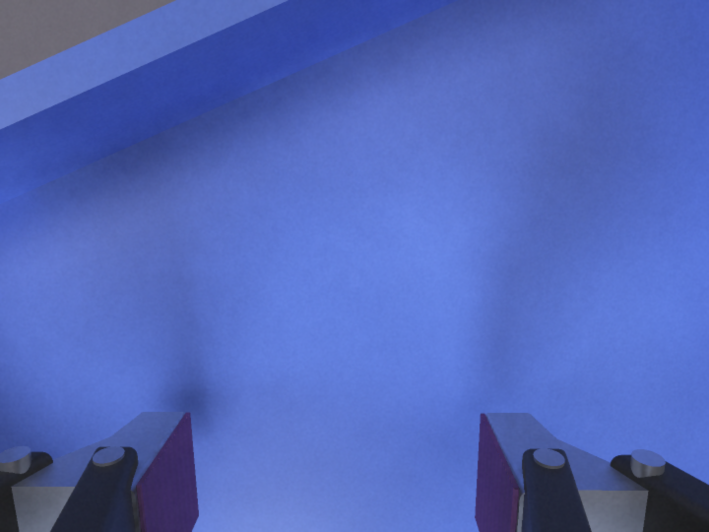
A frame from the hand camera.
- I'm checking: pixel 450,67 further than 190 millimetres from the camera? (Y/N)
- N
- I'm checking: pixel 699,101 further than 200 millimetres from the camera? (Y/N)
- N
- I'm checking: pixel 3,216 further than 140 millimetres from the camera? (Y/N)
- N
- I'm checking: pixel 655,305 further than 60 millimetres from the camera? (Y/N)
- Y
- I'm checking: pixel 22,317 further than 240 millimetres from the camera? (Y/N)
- N
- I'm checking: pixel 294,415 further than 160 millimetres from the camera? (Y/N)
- N
